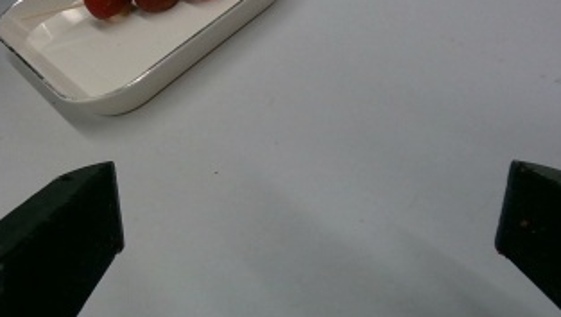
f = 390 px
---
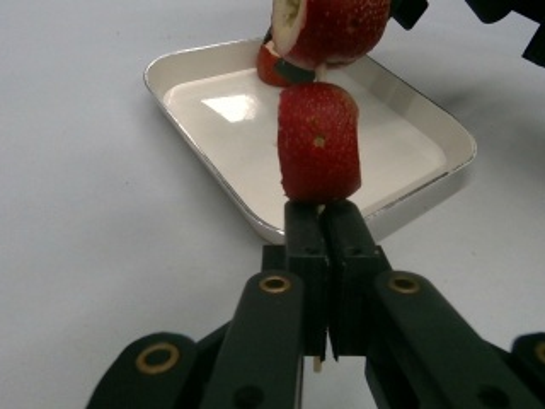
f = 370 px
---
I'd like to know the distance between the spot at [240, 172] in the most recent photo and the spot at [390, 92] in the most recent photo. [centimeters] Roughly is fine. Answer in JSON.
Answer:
{"answer_cm": 13}
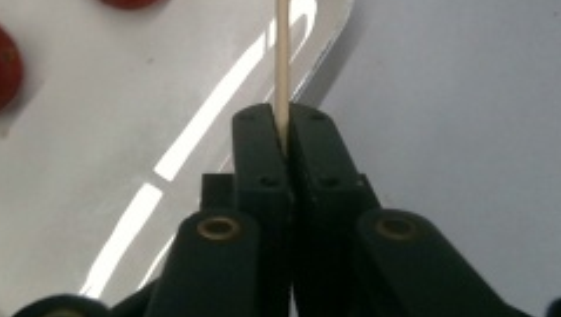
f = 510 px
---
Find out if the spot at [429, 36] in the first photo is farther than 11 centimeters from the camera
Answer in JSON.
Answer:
{"answer": true}
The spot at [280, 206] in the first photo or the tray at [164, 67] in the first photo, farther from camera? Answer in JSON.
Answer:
{"answer": "tray at [164, 67] in the first photo"}
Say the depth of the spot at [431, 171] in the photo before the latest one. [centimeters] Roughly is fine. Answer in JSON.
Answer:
{"answer_cm": 21}
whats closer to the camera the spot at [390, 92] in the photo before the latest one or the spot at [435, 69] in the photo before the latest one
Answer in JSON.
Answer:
{"answer": "spot at [390, 92] in the photo before the latest one"}
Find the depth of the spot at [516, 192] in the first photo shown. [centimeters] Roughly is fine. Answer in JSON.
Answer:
{"answer_cm": 8}
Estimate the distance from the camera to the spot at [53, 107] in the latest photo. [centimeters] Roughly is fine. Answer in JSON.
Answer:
{"answer_cm": 15}
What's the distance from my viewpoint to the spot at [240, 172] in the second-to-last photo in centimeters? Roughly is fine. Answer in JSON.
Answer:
{"answer_cm": 18}
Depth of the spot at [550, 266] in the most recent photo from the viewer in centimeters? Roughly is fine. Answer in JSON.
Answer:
{"answer_cm": 15}
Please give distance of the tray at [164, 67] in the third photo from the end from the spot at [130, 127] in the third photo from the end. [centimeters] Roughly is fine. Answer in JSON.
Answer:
{"answer_cm": 3}
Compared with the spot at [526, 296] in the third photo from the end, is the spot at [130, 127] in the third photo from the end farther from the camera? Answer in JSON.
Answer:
{"answer": true}
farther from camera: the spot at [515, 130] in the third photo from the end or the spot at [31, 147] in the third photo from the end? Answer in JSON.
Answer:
{"answer": "spot at [31, 147] in the third photo from the end"}
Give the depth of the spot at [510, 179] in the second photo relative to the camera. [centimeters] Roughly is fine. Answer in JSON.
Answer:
{"answer_cm": 22}
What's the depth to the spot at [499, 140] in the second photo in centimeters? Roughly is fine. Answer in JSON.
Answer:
{"answer_cm": 25}
